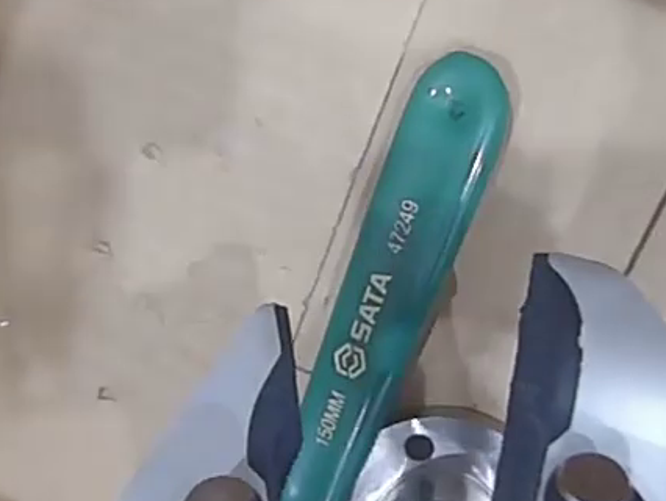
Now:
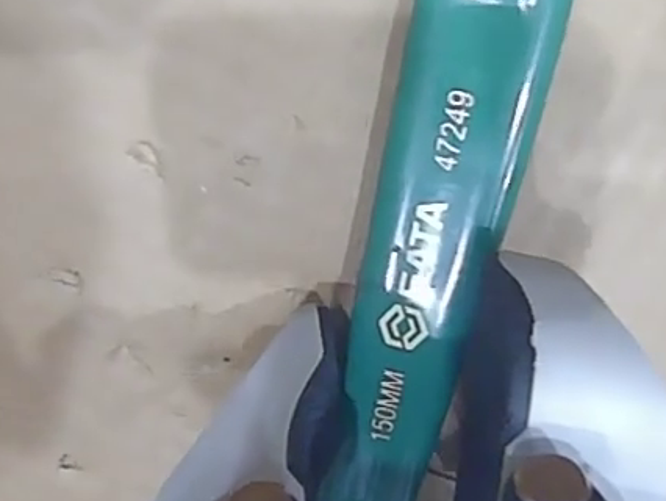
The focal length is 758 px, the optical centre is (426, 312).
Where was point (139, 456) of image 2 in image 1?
[158, 390]
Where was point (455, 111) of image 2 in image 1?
moved
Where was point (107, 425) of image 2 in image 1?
[133, 365]
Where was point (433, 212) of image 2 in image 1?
moved
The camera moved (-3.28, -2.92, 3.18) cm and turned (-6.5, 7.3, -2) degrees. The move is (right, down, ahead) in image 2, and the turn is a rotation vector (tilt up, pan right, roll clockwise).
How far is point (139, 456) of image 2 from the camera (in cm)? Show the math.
In image 1: (158, 390)
Lens distortion: small
With the camera's turn undone = (158, 390) rotated by (6.5, -7.3, 2) degrees = (44, 294)
Parallax in y = 294 - 456 = -162 px
Pixels from centre = 294 - 312 = -18 px
Depth = (focal length * move down - pixels from centre * move ahead) / parallax = (758 * (-2.92) - (-18) * 3.18) / (-162) = (-2213.36 - (-57.24)) / (-162) = -2156.12 / (-162) = 13.3 cm
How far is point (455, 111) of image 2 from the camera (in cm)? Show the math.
In image 1: it moved, so can't triangulate
Depth by eye ~ 10.6 cm
